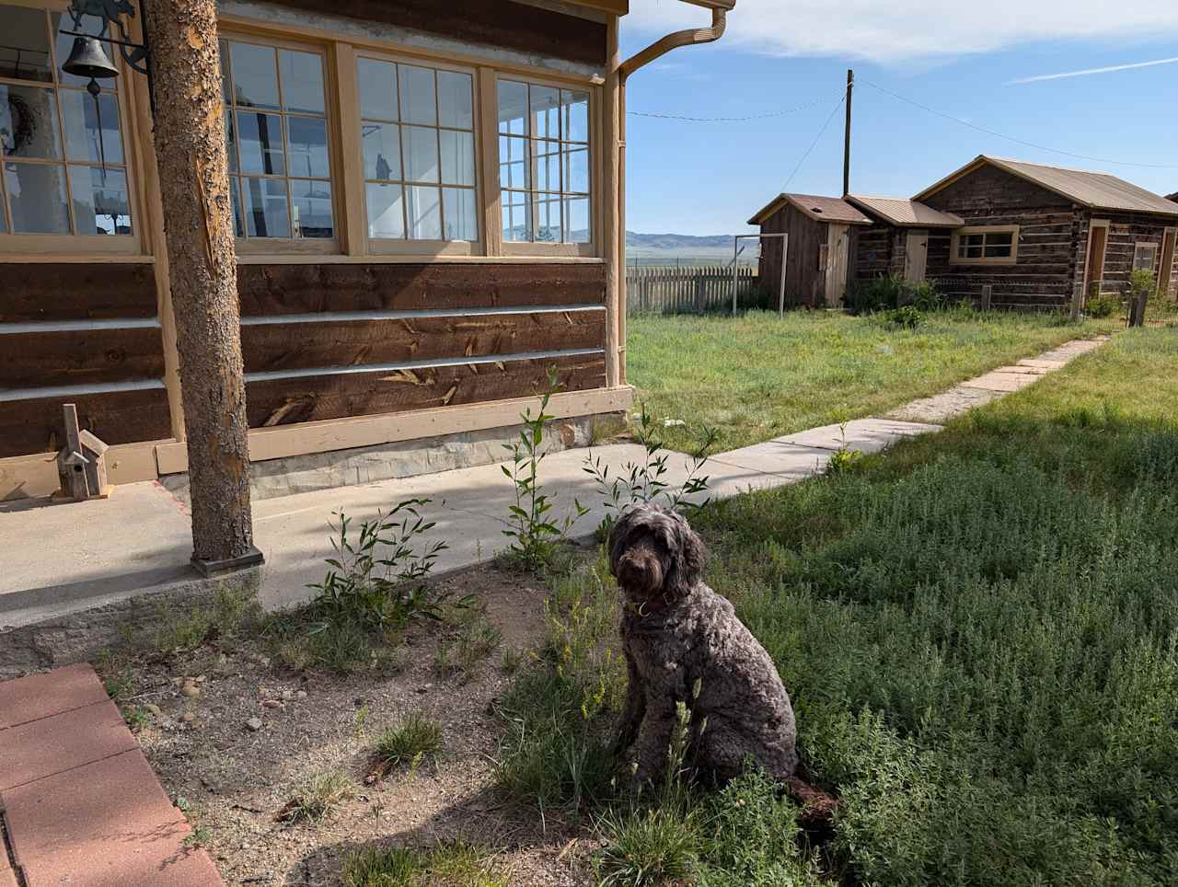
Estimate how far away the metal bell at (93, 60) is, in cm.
379.7
